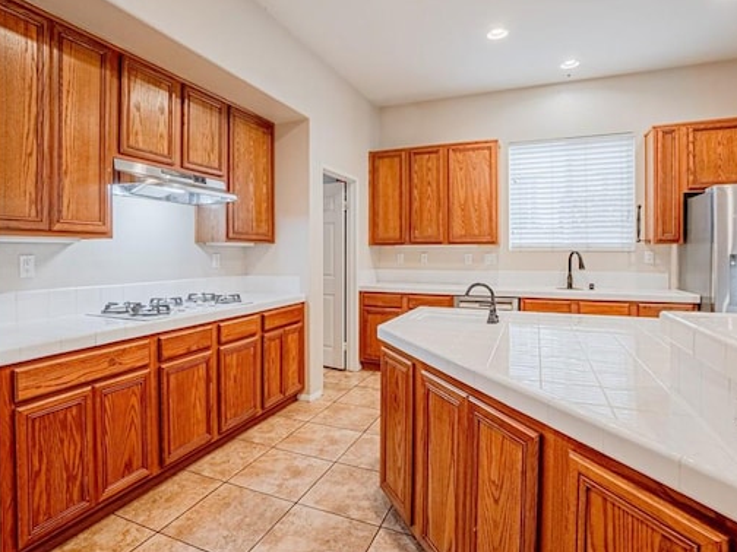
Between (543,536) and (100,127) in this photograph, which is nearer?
(543,536)

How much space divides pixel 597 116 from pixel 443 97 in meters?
1.56

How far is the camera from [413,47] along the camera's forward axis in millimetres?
3537

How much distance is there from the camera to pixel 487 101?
4597 millimetres

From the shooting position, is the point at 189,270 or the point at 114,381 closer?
the point at 114,381

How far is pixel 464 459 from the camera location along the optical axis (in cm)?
138

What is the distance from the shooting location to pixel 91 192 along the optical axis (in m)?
2.13

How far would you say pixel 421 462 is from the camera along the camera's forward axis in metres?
1.66

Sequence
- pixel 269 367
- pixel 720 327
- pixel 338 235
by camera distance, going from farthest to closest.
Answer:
pixel 338 235 > pixel 269 367 > pixel 720 327

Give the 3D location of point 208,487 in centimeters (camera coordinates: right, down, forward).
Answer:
(-86, 113, 230)

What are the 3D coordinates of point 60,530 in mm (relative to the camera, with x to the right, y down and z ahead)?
(-1303, 1076, 1802)

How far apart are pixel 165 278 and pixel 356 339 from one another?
2089 mm

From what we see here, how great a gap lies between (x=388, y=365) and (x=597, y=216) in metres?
3.34

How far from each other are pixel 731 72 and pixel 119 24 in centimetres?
485

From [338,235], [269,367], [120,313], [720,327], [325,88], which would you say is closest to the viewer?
[720,327]

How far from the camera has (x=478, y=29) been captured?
3.25 meters

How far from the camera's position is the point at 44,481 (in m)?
1.71

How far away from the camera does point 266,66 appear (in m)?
2.94

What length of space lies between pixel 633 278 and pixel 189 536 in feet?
13.8

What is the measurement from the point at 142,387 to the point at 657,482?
2145mm

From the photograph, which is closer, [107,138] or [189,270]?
[107,138]

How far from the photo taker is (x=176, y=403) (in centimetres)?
234

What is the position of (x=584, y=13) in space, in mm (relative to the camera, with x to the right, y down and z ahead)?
(1545, -1887, 3028)
